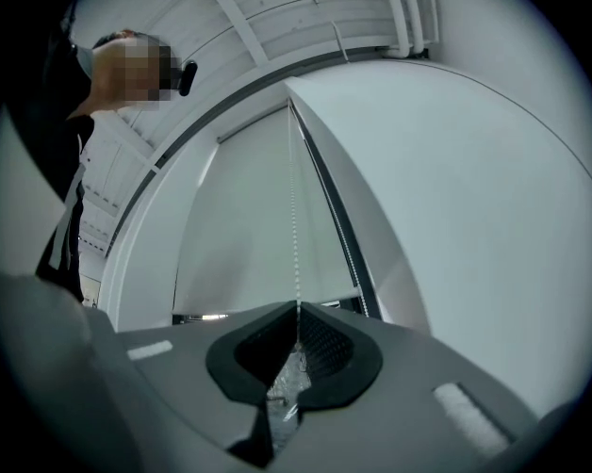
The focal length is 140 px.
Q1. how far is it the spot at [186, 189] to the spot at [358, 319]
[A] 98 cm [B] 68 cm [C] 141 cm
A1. [A]

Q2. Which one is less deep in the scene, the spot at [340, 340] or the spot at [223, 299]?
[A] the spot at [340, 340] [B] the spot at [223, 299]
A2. [A]

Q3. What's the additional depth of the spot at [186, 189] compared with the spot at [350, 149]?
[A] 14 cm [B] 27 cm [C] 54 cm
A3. [C]

